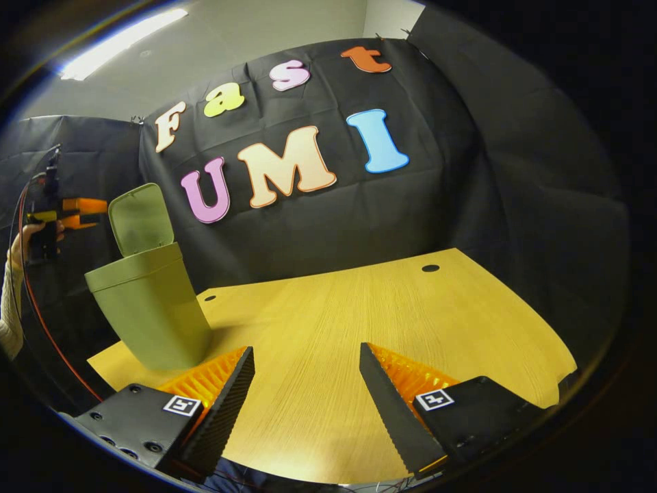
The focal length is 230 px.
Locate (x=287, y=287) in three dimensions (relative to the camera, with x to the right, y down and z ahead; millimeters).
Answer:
(-144, 164, 786)

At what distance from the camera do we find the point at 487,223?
713 millimetres

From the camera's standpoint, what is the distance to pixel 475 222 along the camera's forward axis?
72.3 cm

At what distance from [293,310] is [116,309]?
17.53 inches

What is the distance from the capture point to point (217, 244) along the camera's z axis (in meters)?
0.967

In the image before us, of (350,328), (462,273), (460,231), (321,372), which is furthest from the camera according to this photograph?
(460,231)

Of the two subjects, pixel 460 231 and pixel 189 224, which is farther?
pixel 189 224

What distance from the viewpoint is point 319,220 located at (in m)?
0.837

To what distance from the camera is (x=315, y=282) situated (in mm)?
773

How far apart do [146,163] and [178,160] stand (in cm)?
24.5

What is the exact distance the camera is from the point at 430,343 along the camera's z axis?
31.2cm

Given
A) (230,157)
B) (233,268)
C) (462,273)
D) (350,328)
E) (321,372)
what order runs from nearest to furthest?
(321,372) < (350,328) < (462,273) < (230,157) < (233,268)

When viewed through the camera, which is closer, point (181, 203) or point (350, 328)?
point (350, 328)

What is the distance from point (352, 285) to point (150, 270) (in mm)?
533

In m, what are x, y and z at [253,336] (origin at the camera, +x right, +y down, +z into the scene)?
(-0.170, 0.235, 0.463)

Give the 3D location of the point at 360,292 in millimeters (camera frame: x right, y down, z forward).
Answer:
(89, 139, 594)

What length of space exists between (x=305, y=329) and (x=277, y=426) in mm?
273

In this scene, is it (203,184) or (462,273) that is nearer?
(462,273)

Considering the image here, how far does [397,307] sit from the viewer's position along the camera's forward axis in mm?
464

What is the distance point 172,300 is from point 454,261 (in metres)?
0.761

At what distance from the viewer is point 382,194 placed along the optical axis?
0.771 metres

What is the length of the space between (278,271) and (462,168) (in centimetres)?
88.5

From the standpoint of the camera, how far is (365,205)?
789 millimetres
